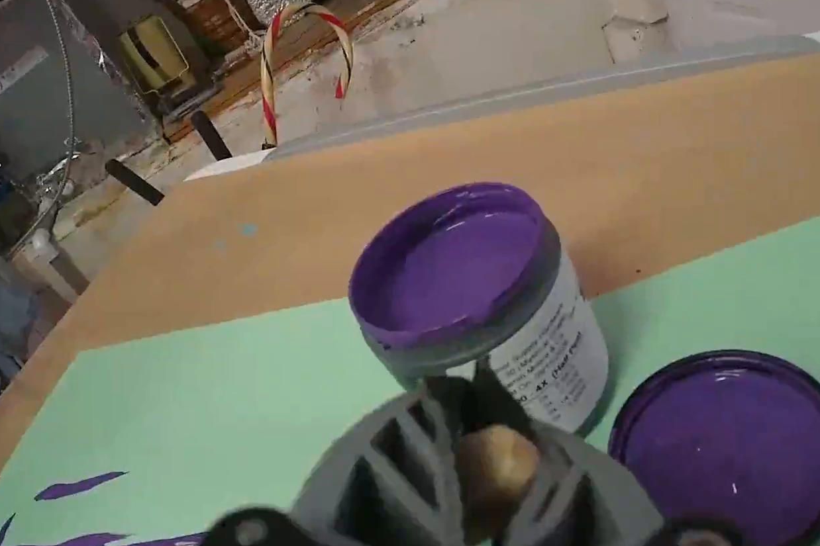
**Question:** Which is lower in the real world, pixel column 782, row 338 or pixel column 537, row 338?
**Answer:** pixel column 782, row 338

